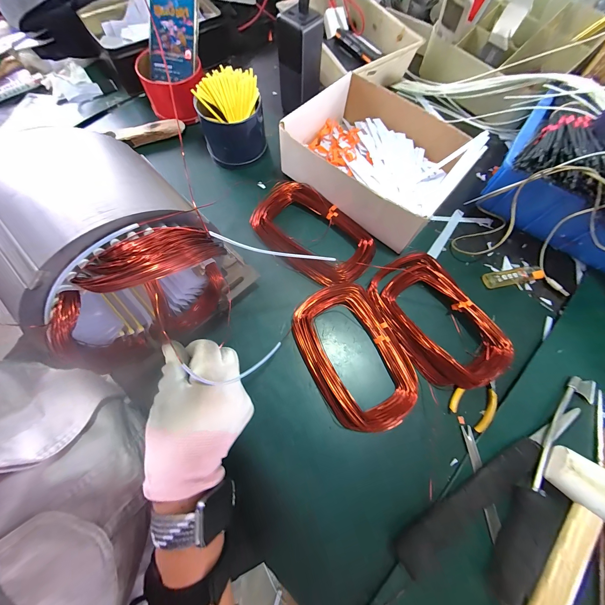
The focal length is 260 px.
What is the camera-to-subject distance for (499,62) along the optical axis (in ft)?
1.42

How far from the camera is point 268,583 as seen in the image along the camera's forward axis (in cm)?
84.8

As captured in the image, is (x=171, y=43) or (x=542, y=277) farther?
(x=171, y=43)

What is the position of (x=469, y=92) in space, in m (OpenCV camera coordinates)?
(0.297, -0.373, 0.454)

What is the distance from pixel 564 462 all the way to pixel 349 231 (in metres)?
0.35

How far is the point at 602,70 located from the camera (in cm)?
37.1

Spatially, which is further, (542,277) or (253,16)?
(253,16)

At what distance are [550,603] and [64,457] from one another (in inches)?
17.81

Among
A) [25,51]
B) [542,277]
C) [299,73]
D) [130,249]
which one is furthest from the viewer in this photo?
[25,51]

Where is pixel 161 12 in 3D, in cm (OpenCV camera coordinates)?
(-22.4, -46.1, 40.4)

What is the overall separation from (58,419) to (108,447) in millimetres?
55

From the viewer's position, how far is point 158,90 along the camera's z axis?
41.5 centimetres

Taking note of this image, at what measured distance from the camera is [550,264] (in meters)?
0.40

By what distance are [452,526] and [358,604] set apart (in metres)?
0.12

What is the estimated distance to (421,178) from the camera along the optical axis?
392mm

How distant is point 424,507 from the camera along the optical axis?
269mm

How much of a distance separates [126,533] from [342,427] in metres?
0.23

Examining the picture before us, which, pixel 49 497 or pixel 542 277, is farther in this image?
pixel 542 277

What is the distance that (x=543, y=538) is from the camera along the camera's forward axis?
0.24 metres

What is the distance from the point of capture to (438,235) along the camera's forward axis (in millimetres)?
396

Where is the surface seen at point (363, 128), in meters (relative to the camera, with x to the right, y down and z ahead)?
(0.102, -0.289, 0.425)

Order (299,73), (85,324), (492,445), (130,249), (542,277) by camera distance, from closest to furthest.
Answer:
(130,249) → (85,324) → (492,445) → (542,277) → (299,73)

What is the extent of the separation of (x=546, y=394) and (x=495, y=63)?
1.761 ft
